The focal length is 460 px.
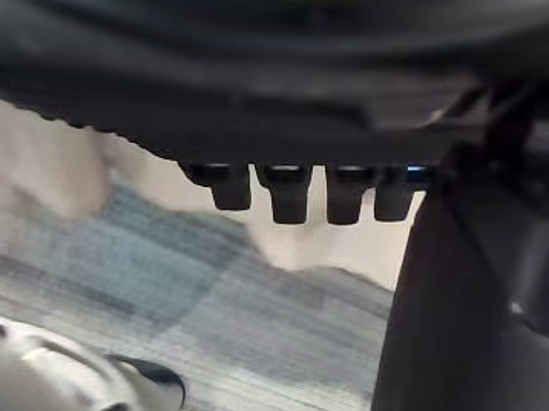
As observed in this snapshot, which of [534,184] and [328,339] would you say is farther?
[328,339]

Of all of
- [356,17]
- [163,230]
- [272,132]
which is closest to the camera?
[356,17]

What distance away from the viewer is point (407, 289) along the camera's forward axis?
0.219ft

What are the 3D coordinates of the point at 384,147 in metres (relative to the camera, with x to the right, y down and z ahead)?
(0.017, -0.009, 0.070)

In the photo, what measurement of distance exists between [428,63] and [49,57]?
46 millimetres

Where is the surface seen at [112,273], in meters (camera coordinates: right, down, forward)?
(-0.196, 0.084, 0.577)

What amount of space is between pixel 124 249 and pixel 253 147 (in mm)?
542

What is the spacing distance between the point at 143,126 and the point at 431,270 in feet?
0.158

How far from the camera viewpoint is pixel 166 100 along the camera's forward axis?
65mm

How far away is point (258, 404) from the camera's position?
591mm

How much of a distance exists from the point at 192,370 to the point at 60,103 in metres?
0.562

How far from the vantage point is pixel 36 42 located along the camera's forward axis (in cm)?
5.9

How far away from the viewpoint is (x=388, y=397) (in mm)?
67

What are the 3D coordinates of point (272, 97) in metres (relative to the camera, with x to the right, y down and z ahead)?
(0.000, -0.014, 0.060)

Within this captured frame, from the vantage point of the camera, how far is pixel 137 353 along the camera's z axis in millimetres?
567

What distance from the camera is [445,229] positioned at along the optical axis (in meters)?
0.059

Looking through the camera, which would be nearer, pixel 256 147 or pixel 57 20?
pixel 57 20

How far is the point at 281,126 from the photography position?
0.069 meters

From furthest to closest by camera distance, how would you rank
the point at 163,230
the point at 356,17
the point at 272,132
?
the point at 163,230, the point at 272,132, the point at 356,17

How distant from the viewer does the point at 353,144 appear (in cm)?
7.1

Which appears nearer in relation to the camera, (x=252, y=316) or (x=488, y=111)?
(x=488, y=111)

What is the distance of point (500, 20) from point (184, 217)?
58.0 cm

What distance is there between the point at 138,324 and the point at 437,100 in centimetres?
57.1
